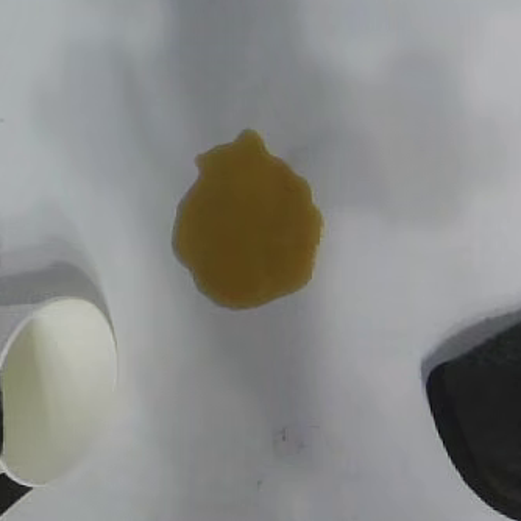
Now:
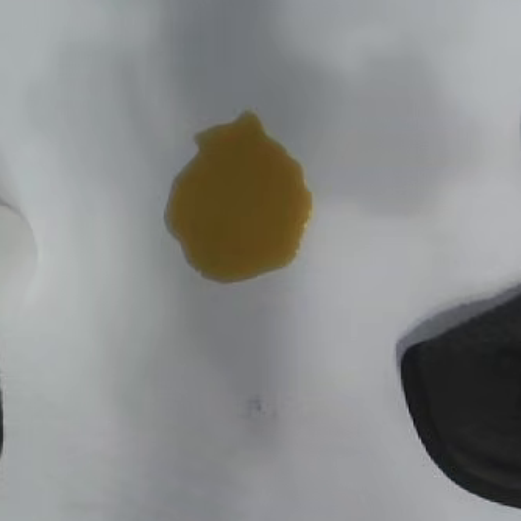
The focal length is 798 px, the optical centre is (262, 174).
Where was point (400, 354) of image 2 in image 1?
[425, 375]
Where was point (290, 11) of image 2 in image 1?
[285, 23]
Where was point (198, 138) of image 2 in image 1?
[199, 160]
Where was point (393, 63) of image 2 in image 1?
[395, 69]
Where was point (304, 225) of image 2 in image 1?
[316, 244]
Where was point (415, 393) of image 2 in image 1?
[444, 416]
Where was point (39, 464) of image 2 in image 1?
[67, 505]
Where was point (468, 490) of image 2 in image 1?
[507, 515]
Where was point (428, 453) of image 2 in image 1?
[462, 478]
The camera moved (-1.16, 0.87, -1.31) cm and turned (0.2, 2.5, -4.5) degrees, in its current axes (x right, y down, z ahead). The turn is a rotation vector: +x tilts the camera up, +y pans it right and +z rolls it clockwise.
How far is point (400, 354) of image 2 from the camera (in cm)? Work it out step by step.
Same point in image 1: (425, 375)
Lens distortion: small
Corrected for the turn = (425, 375) rotated by (-0.2, -2.5, 4.5) degrees = (373, 387)
Parallax in y = 387 − 354 = 33 px
Pixels from centre = 387 − 174 = 213 px
Depth = (focal length × move down − pixels from centre × move ahead) / parallax = (798 × 0.87 − 213 × (-1.31)) / 33 = (694.26 − (-279.03)) / 33 = 973.29 / 33 = 29.5 cm
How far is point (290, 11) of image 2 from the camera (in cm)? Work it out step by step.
Same point in image 1: (285, 23)
Lens distortion: small
Corrected for the turn = (285, 23) rotated by (-0.2, -2.5, 4.5) degrees = (262, 27)
Parallax in x = 262 − 290 = -28 px
Pixels from centre = 262 − 262 = 0 px
Depth = (focal length × move right − pixels from centre × move ahead) / parallax = (798 × (-1.16) − 0 × (-1.31)) / (-28) = (-925.68 − 0) / (-28) = -925.68 / (-28) = 33.1 cm
